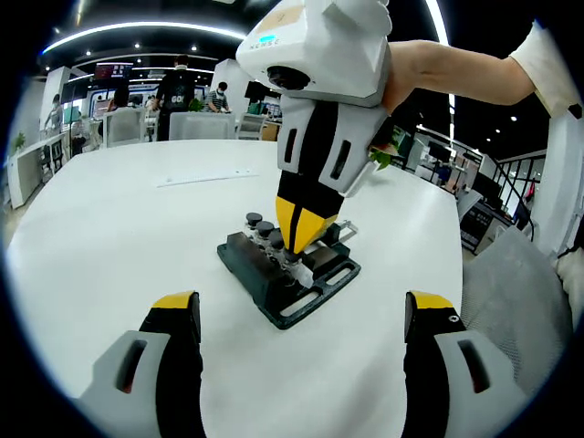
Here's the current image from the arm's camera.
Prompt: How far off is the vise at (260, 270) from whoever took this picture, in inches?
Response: It's 6.8 in away.

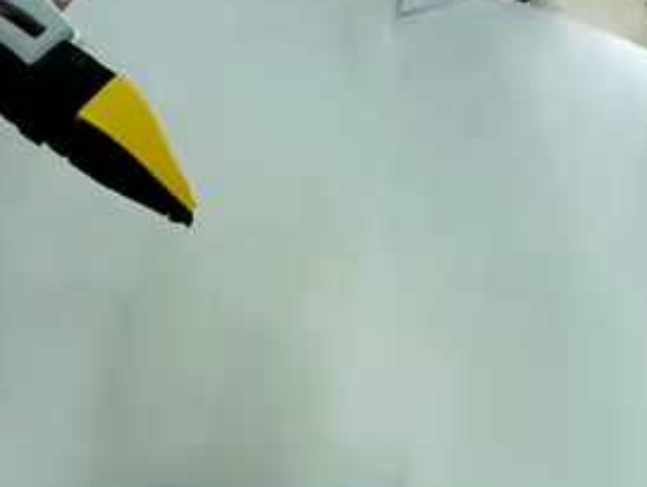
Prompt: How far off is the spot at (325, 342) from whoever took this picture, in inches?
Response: It's 8.8 in away.

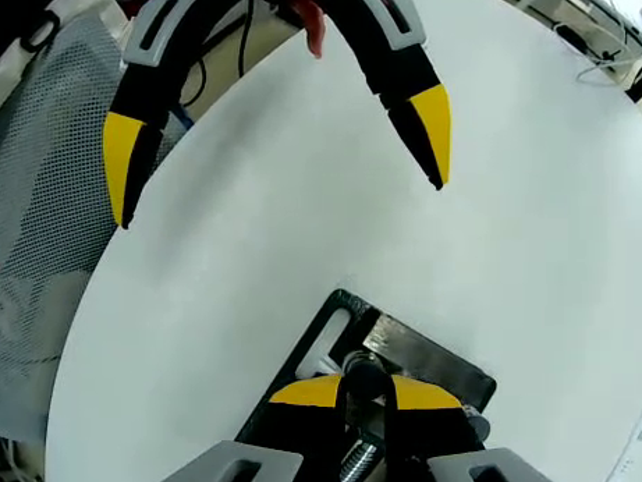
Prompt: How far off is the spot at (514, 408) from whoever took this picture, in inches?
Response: It's 6.5 in away.

